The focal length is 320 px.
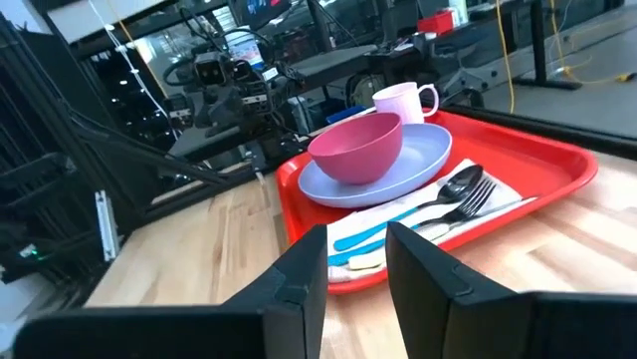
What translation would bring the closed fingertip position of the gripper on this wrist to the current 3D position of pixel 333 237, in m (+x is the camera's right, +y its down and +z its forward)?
(0.001, 0.052, 0.289)

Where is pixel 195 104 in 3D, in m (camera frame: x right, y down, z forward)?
(-0.216, -0.128, 0.539)

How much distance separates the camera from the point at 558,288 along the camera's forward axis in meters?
0.253

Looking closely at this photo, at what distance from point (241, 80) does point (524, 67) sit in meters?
4.419

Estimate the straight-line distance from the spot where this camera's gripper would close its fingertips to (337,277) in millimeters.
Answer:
215

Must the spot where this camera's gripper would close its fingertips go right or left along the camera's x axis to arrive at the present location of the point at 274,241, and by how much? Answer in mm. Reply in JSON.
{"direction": "left", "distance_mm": 84}

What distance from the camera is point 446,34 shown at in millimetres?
2711

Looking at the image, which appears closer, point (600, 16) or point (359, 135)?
point (359, 135)

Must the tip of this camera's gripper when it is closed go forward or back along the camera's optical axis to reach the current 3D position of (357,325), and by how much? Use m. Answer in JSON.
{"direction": "forward", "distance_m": 0.179}

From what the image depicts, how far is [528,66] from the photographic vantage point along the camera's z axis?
12.935 ft

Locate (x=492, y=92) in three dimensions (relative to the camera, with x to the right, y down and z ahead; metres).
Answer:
(1.917, -1.012, 3.679)

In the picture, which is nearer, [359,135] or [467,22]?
[359,135]

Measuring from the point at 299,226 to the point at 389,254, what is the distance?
374mm

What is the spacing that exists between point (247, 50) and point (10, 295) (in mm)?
2727

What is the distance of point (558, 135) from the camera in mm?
435

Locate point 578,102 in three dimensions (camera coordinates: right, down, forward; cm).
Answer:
(215.4, -66.5, 271.2)

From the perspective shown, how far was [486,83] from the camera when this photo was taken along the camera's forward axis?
401.7cm

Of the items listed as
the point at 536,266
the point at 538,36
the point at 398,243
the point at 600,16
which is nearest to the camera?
the point at 398,243

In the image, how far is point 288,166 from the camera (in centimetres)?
68.8

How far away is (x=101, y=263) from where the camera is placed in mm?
629

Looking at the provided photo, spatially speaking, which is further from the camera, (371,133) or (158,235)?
(158,235)

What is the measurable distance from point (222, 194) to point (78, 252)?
34.5 cm

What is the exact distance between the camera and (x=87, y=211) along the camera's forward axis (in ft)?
2.393

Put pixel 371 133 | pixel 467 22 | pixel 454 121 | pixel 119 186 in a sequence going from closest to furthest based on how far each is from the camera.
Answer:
pixel 371 133 < pixel 454 121 < pixel 119 186 < pixel 467 22

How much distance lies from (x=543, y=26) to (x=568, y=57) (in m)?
0.815

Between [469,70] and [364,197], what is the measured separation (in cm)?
460.2

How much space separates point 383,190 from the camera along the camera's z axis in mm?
413
